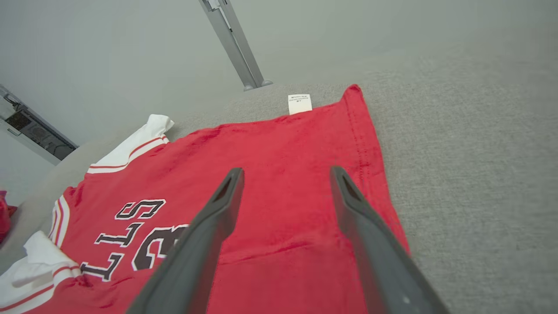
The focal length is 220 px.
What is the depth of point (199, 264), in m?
0.064
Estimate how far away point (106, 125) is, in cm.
94.2
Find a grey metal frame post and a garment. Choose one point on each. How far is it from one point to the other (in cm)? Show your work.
Grey metal frame post: at (231, 36), depth ~ 61.9 cm
Garment: at (287, 273), depth ~ 13.7 cm
Offset across the image ~ 44.8 cm
Depth offset = 61.9 - 13.7 = 48.2 cm
Total distance = sqrt(offset across the image**2 + depth offset**2) = sqrt(44.8**2 + 48.2**2) = 65.8 cm
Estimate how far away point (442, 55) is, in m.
0.253
